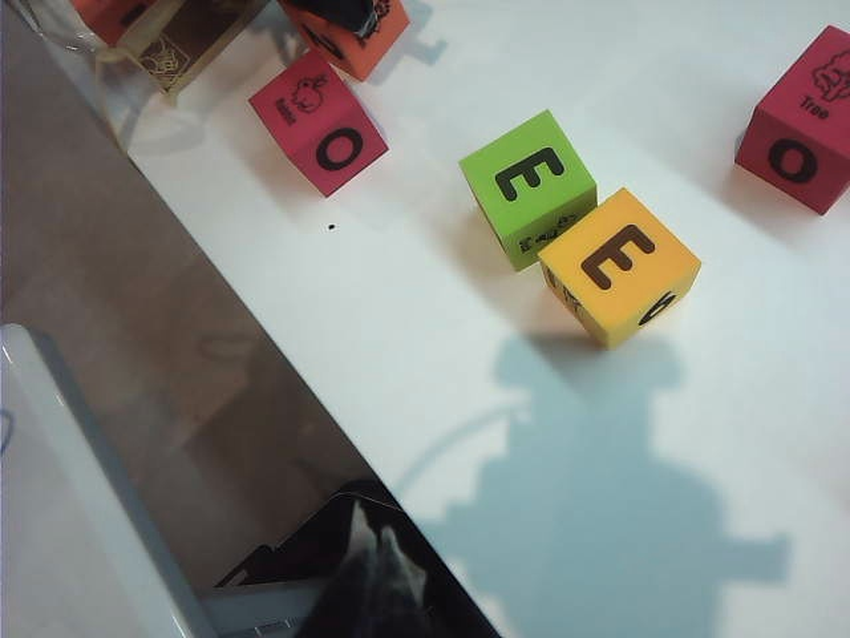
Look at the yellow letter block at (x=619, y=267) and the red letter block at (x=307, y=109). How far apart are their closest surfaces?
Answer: 14 centimeters
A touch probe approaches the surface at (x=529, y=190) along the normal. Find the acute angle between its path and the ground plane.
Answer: 90°
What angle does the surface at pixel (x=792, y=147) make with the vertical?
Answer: 0°
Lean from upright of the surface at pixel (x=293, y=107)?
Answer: 89°
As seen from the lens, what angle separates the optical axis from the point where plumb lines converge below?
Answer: 22°
